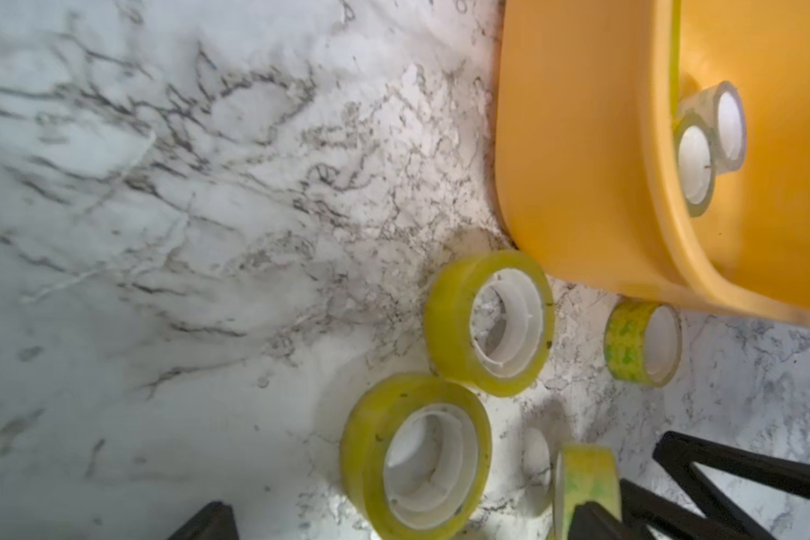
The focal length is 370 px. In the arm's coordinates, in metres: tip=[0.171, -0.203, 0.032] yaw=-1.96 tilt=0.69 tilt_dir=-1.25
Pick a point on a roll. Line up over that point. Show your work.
Roll: pixel (415, 438)
Going straight down, the gripper lands at: (381, 505)
Offset right in the picture ≈ 0.020 m
Offset up in the picture ≈ 0.009 m
Picture right, in the arm's axes = (cos(yaw), sin(yaw)) = (cos(-1.96), sin(-1.96)) = (-0.379, -0.925)
Picture up, in the arm's axes = (-sin(yaw), cos(yaw)) = (0.925, -0.379)
Move = offset right · picture right + offset up · picture up = 0.020 · (-0.379, -0.925) + 0.009 · (0.925, -0.379) = (0.001, -0.022) m
Goal = tip + move = (0.171, -0.203) + (0.001, -0.022) = (0.172, -0.225) m
Length of the move = √(0.001² + (-0.022)²) = 0.022 m
Lined up before moving (within 0.02 m)? 0.022 ≥ 0.02, so no
